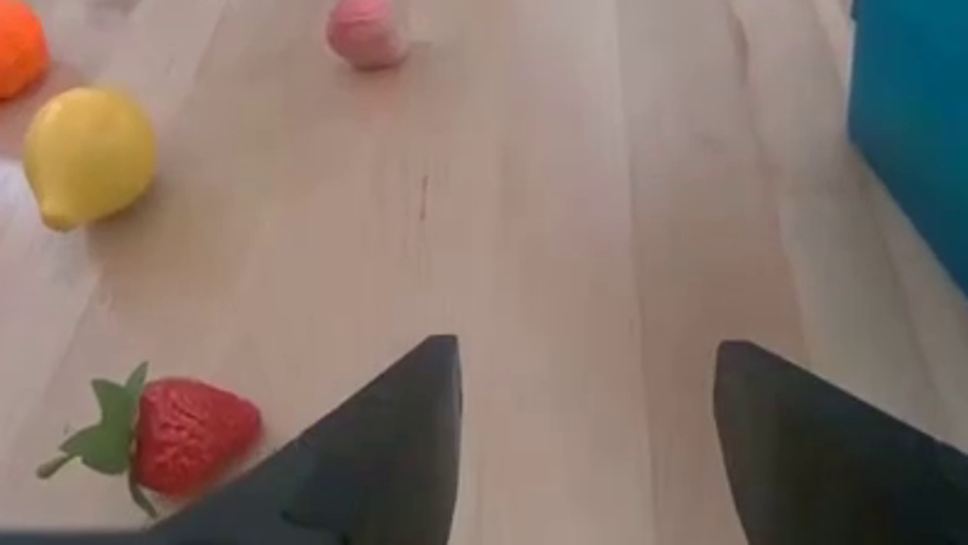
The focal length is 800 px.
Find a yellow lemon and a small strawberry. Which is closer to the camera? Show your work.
Yellow lemon: pixel (89, 145), depth ≈ 27.6 cm
Small strawberry: pixel (177, 428), depth ≈ 21.2 cm
Compare the depths: 21.2 < 27.6
Answer: small strawberry
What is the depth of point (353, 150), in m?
0.311
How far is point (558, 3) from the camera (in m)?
0.362
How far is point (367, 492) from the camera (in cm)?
6.5
